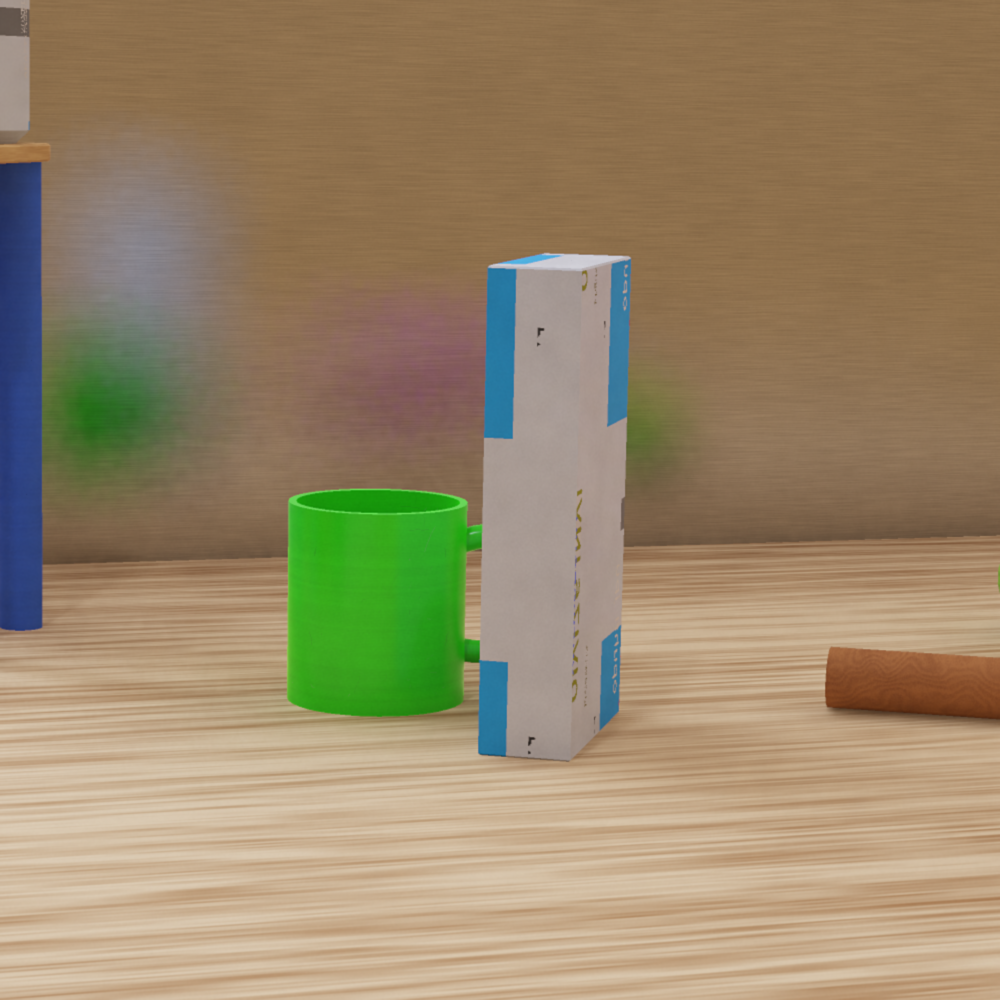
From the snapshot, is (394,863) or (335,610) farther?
(335,610)

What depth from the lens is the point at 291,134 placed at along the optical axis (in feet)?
4.906

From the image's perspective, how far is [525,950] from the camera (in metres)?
0.834

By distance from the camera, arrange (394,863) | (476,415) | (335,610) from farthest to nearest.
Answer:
(476,415), (335,610), (394,863)

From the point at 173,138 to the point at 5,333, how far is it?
0.226 metres

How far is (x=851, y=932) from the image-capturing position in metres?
0.859

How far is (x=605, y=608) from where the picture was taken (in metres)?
1.119

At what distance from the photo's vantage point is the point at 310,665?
3.771ft

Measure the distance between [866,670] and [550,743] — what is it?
0.518 ft

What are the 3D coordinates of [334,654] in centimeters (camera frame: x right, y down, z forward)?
(-6.6, 6.2, 114.2)

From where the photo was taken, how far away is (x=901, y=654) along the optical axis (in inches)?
45.72

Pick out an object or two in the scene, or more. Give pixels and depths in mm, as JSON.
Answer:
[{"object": "mug", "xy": [378, 601], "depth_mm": 1135}]

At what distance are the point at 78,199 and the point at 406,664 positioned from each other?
1.415ft

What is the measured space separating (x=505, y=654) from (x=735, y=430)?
549 mm

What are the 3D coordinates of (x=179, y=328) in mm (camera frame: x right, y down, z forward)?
(-168, -90, 1492)

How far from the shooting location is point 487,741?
1.077 meters

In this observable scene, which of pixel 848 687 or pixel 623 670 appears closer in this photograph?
pixel 848 687

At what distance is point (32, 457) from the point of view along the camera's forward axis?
4.256ft
